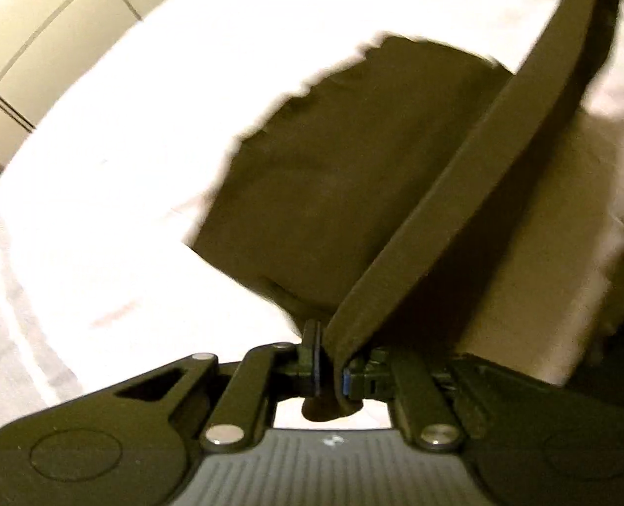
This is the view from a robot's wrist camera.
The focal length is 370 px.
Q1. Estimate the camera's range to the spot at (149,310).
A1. Approx. 0.51 meters

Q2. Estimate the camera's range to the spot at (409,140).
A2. Approx. 0.46 meters

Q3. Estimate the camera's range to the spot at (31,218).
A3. Approx. 0.74 meters

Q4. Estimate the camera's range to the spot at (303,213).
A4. Approx. 0.48 meters

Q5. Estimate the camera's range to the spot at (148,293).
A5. Approx. 0.53 meters

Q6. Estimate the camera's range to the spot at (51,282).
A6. Approx. 0.62 meters

